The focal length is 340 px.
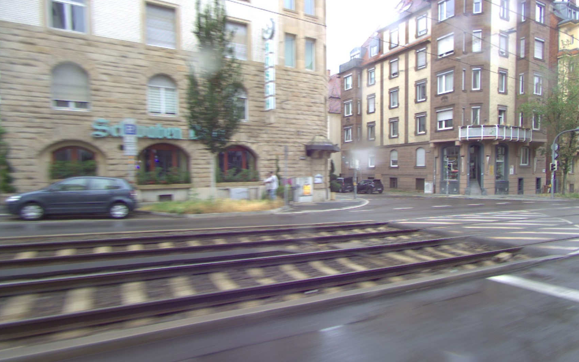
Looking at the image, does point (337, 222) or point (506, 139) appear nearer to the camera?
point (337, 222)

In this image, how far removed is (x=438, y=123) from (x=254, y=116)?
69.3ft

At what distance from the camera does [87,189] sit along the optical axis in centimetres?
1170

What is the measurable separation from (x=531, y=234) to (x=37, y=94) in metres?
18.8

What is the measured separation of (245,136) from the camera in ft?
62.5

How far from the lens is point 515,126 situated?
2966 centimetres

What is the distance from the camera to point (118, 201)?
12.2 meters

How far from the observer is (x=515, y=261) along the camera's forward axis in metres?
6.27

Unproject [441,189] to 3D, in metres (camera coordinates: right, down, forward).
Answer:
(14.72, 0.75, 32.17)

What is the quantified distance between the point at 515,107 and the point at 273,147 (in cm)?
2367

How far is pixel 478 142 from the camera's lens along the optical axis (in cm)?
2969

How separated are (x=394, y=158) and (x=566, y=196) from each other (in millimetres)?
16041

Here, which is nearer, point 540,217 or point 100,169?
point 540,217

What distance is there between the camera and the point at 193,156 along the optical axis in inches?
698

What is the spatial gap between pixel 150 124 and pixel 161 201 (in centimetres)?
439

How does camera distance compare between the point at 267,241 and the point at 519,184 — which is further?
the point at 519,184

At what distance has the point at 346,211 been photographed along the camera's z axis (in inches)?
593

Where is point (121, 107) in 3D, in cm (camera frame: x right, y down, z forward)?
(-790, -333, 1616)

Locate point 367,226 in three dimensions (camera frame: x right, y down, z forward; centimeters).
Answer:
(259, 145, 1104)

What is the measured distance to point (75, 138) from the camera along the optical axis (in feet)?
51.1

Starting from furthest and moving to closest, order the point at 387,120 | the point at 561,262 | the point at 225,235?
the point at 387,120
the point at 225,235
the point at 561,262

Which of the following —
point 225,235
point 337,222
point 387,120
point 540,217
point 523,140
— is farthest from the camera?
point 387,120

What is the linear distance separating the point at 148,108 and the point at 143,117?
2848 millimetres
